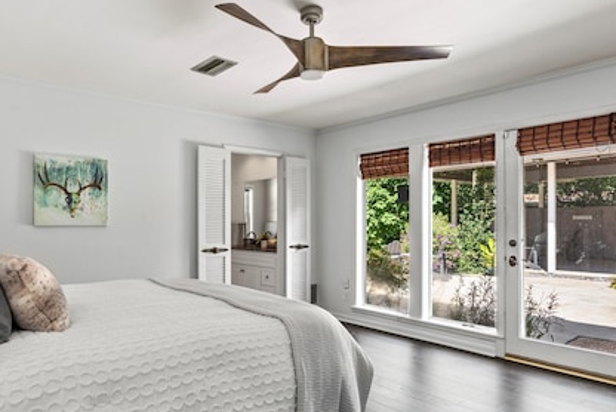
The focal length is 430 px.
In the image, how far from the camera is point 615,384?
3590mm

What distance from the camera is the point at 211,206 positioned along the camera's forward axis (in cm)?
484

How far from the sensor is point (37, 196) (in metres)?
3.68

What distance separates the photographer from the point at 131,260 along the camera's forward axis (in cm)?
429

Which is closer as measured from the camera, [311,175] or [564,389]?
[564,389]

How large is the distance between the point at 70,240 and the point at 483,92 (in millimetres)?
4219

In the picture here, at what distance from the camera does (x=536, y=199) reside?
421 cm

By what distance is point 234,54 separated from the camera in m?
3.32

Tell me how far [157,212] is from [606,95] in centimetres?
415

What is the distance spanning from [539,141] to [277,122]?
2.88m

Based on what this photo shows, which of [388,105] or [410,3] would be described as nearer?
[410,3]

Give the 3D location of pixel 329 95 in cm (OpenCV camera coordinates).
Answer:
(19, -109, 446)

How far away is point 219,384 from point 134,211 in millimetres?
3237

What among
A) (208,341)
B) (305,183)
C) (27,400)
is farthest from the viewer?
(305,183)

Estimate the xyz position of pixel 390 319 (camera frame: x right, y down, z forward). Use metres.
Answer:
(0.93, 1.33, 5.13)

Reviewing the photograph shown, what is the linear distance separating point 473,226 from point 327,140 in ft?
7.35

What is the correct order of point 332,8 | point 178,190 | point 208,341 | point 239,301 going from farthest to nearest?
point 178,190 → point 332,8 → point 239,301 → point 208,341

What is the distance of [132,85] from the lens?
395 centimetres

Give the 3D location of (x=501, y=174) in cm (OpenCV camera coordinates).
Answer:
(179, -29, 437)

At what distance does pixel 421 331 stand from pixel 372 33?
3.17m

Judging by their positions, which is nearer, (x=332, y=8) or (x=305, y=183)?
(x=332, y=8)

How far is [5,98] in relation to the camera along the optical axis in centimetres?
358

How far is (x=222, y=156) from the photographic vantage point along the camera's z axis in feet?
16.3
